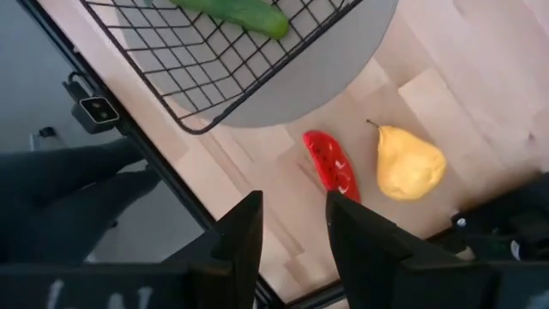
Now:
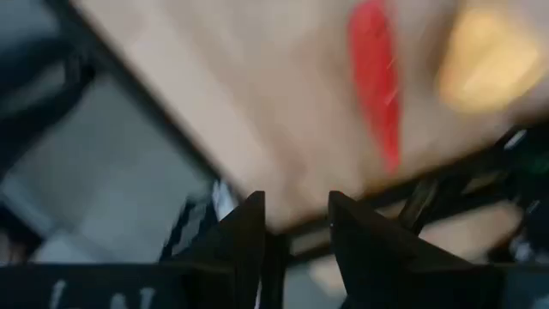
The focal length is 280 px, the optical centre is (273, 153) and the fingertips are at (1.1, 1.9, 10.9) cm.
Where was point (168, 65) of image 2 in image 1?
[199, 173]
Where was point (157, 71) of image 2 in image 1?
[192, 177]
